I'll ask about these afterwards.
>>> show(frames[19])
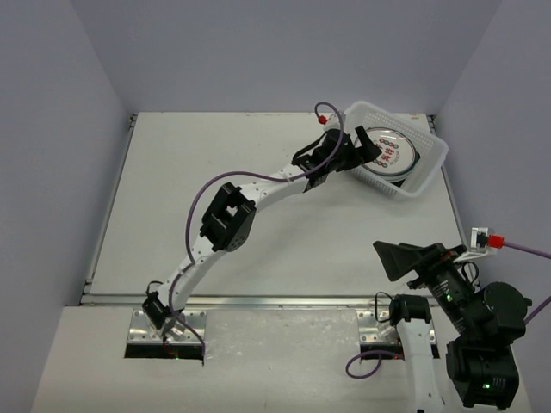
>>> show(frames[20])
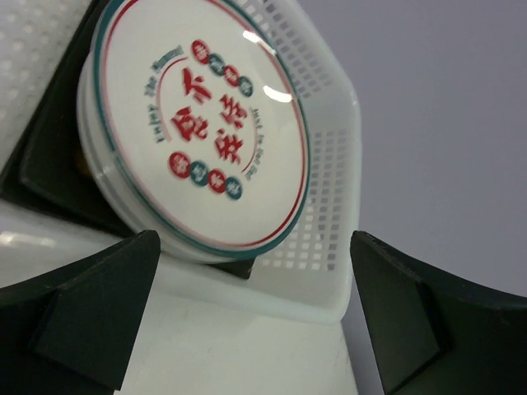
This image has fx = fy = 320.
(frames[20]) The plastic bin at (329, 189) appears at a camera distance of 0.330 m.
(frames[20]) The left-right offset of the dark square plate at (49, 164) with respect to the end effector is 0.107 m left.
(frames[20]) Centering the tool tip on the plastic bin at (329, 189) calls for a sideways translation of 0.072 m right.
